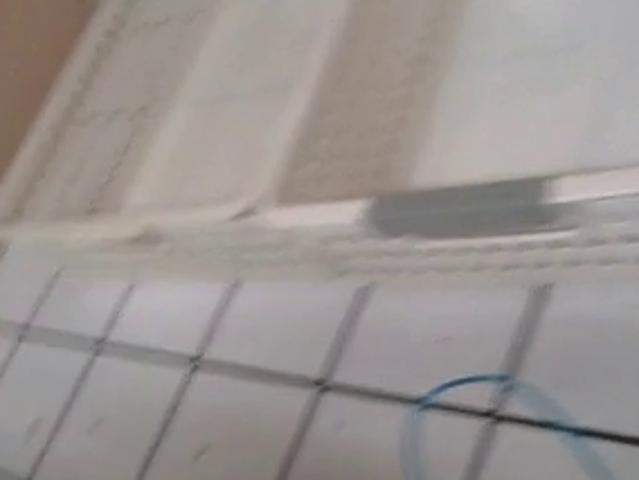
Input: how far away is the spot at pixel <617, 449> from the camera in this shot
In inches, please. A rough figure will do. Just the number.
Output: 13
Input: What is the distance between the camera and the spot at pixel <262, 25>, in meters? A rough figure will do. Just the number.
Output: 0.68
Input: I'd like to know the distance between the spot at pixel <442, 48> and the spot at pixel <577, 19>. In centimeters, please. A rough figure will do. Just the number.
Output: 8
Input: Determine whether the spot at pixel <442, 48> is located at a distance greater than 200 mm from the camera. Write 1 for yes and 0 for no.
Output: 1
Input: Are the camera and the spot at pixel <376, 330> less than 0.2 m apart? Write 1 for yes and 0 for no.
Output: 0
